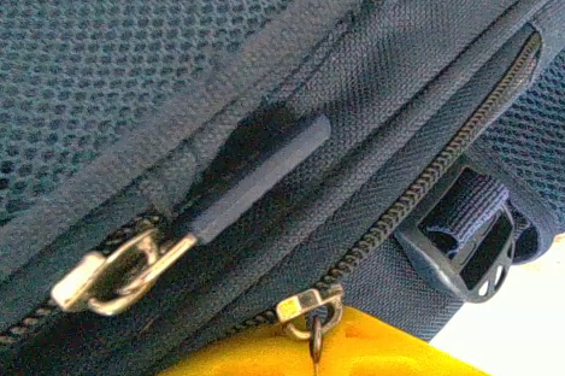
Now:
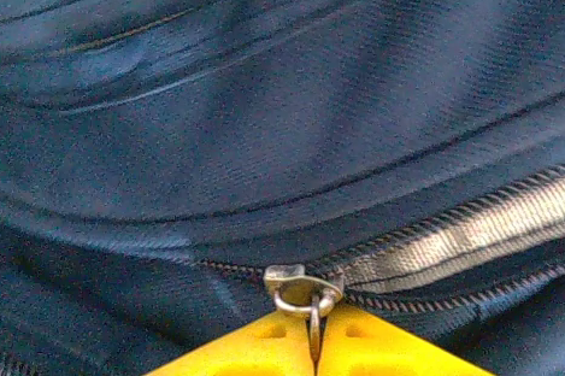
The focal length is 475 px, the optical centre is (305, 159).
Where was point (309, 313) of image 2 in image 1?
moved
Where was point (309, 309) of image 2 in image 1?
moved
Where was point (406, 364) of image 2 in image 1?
on the gripper
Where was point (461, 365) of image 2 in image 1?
on the gripper
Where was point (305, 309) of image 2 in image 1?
moved
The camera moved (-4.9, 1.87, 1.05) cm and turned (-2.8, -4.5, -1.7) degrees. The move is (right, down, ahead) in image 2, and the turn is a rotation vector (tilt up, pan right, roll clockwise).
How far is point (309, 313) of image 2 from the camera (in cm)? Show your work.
Same point in image 1: it moved, so can't triangulate
Estimated depth ≈ 8.3 cm
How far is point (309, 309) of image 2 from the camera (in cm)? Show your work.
Same point in image 1: it moved, so can't triangulate
Estimated depth ≈ 8.2 cm
